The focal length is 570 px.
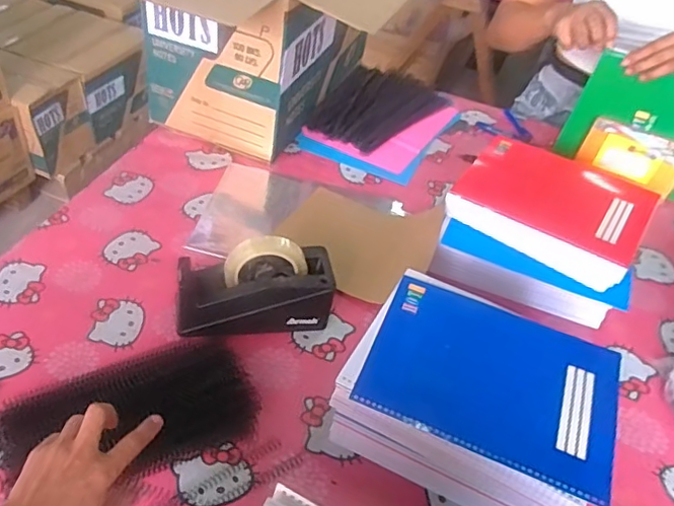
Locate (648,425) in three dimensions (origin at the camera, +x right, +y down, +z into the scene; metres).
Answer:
(0.373, 0.216, 0.762)

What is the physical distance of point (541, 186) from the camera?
94.1cm

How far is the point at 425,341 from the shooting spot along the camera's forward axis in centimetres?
66.6

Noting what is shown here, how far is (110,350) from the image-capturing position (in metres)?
0.708

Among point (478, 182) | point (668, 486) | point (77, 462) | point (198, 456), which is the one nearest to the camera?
point (77, 462)

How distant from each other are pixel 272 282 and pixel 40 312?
0.331m

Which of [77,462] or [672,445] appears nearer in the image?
[77,462]

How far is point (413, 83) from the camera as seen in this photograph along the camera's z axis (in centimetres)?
131.1

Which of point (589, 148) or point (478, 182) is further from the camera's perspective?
point (589, 148)

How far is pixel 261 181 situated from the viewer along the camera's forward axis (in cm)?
104.4

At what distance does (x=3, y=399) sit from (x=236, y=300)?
30.6 cm

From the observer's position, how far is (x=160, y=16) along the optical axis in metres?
0.946

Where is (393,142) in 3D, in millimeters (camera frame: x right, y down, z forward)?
(98, -208, 1153)

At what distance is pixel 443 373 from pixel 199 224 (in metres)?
0.471

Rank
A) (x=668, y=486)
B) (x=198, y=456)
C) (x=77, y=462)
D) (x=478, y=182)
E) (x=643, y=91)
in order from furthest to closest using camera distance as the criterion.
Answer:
1. (x=643, y=91)
2. (x=478, y=182)
3. (x=668, y=486)
4. (x=198, y=456)
5. (x=77, y=462)

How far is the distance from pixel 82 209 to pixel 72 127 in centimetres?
156.2

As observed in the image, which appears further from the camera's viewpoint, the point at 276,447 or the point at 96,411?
the point at 276,447

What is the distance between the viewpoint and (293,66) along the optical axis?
3.146 feet

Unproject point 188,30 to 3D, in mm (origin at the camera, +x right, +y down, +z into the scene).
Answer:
(-253, -366, 951)

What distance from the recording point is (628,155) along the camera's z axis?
3.611ft

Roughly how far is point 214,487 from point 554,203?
63.7cm

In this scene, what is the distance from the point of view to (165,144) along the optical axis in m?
1.054

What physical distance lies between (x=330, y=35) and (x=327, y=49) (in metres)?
0.026
